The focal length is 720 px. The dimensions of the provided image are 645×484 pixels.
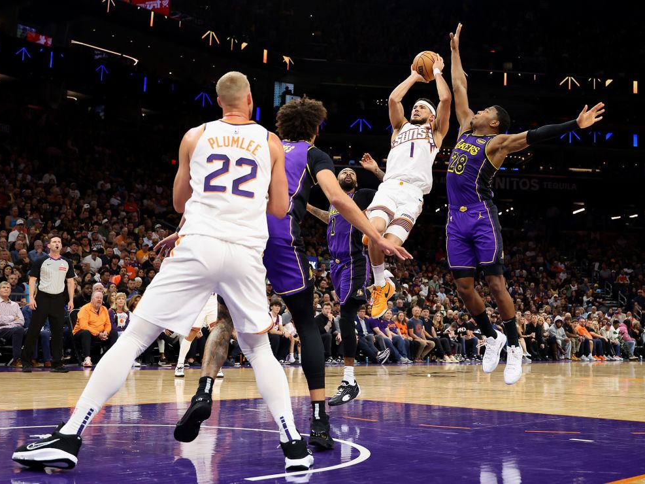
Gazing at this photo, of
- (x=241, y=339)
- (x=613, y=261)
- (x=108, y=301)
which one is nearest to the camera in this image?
(x=241, y=339)

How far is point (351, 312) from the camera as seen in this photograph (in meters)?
6.71

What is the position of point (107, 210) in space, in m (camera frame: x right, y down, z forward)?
(-5.48, -0.79, 18.36)

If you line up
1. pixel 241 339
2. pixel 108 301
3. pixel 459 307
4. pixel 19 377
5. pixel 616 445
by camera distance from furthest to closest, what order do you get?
1. pixel 459 307
2. pixel 108 301
3. pixel 19 377
4. pixel 616 445
5. pixel 241 339

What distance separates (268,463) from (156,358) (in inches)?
419

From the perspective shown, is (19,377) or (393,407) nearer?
(393,407)

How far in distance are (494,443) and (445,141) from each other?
30.4 m

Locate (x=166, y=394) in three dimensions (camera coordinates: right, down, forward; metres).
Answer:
(-1.58, 1.55, 7.33)

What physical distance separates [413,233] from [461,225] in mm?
23345

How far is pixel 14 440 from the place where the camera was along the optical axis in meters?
4.09

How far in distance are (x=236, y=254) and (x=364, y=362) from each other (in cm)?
1272

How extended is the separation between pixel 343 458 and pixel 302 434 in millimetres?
847

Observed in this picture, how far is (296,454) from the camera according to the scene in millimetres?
3362

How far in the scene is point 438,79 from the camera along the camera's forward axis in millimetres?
7025

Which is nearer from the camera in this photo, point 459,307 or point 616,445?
point 616,445

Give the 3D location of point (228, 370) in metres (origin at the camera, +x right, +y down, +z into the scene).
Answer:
(-1.54, 2.10, 11.80)

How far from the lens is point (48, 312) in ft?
33.9

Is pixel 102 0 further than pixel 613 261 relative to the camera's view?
No

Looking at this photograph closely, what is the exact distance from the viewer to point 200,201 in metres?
3.47

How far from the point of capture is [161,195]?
909 inches

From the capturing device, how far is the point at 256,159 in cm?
357

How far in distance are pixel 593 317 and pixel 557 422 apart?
1848cm

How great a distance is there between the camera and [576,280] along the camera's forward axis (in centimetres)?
2831
